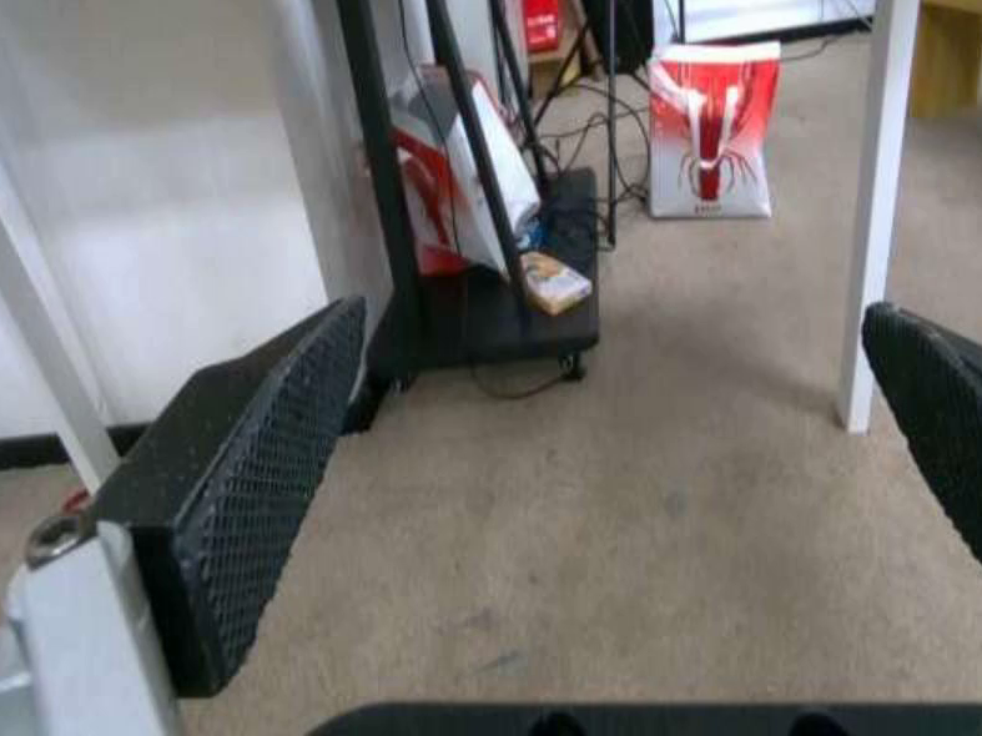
**Would the bag near (x=709, y=91) make it through a 10 cm-wide passage?**
no

**Checking: how far is the bag near (x=709, y=91) from my camera right now?**
About 136 cm from the camera.

